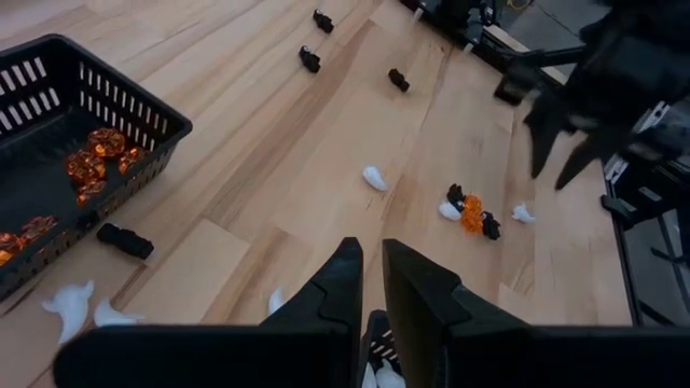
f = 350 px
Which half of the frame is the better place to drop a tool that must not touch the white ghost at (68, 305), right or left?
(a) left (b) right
b

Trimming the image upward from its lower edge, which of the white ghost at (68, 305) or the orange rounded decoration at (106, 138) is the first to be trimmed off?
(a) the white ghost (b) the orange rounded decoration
a

